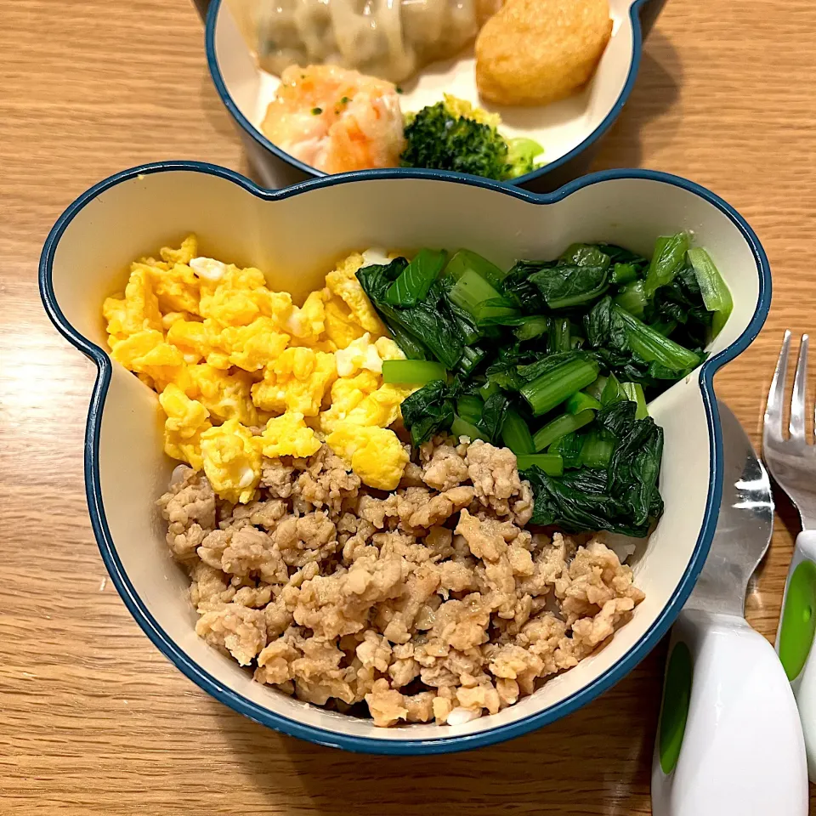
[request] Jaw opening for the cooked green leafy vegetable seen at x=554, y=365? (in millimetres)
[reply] approximately 63 millimetres
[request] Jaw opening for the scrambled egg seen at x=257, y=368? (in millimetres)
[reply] approximately 63 millimetres
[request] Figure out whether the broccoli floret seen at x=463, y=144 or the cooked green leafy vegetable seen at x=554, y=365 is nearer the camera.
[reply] the cooked green leafy vegetable
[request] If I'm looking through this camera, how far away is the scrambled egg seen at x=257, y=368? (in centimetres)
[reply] approximately 20.5 centimetres
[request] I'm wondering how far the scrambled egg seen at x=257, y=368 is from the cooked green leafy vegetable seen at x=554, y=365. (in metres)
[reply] approximately 0.056 metres
